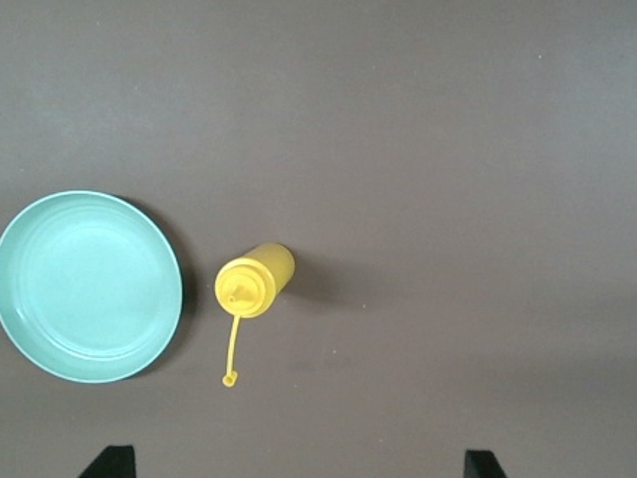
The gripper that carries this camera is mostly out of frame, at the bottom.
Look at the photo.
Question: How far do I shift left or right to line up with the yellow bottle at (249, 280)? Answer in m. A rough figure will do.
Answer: Close to 0.06 m to the left.

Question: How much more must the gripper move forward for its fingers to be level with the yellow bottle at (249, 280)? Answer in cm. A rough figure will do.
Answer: 27 cm from the fingertips.

